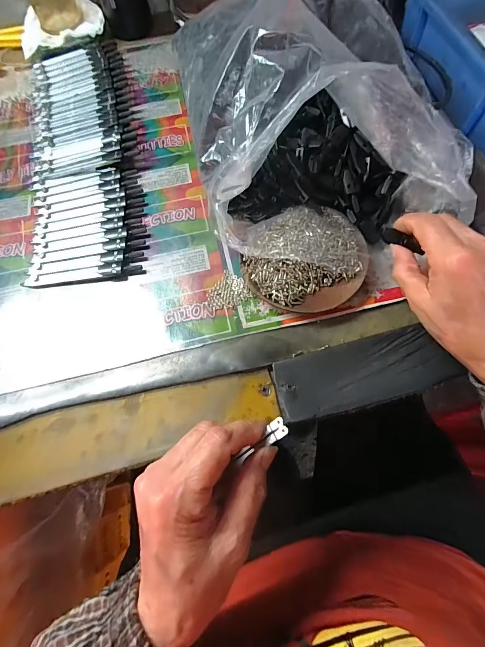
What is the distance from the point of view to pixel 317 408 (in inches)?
10.43

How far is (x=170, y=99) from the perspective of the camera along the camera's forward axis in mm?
397

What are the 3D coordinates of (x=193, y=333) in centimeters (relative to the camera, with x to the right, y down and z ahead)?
(-4.4, 0.8, 29.4)

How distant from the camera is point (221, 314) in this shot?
0.985ft

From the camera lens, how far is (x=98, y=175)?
35.2 cm

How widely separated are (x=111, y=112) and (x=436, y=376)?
0.436 metres

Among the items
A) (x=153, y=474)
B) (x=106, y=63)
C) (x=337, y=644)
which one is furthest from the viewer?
(x=106, y=63)

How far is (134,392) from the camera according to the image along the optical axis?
0.919ft

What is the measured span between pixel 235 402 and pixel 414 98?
258 millimetres

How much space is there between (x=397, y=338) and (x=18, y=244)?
0.380 m

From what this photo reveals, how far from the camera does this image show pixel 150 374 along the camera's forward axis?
11.10 inches

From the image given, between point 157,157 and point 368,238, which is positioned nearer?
point 368,238

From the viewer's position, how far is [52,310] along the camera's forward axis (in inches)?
12.18

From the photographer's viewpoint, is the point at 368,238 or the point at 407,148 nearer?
the point at 407,148

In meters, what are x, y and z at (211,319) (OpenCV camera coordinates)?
(-0.028, -0.005, 0.299)

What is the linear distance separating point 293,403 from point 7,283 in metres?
0.294

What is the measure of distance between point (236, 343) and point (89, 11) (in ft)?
1.715

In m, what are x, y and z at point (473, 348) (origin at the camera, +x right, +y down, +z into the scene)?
(0.156, 0.016, 0.223)

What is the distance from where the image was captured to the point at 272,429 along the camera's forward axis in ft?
0.726

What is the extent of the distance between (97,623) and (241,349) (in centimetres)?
18.7

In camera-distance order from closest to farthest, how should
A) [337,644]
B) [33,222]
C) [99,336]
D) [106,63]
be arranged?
[337,644], [99,336], [33,222], [106,63]

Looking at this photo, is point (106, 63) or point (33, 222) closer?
point (33, 222)

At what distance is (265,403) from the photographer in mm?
275
